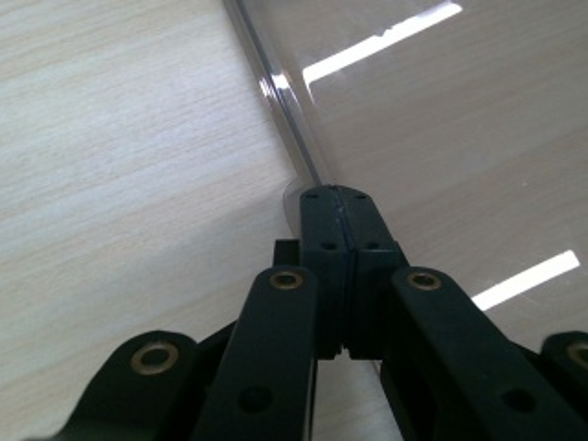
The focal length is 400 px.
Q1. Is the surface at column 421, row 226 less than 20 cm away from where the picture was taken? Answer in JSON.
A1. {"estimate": true}

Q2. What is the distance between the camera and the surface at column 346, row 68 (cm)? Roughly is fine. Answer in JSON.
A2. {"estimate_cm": 13}

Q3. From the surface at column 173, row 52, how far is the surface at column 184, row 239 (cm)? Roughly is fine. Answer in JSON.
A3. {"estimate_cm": 6}

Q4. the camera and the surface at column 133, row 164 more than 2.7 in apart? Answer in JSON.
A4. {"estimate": true}

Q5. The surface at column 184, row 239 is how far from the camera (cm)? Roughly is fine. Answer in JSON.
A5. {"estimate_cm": 12}

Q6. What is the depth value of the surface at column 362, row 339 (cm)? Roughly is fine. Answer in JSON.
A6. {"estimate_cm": 8}

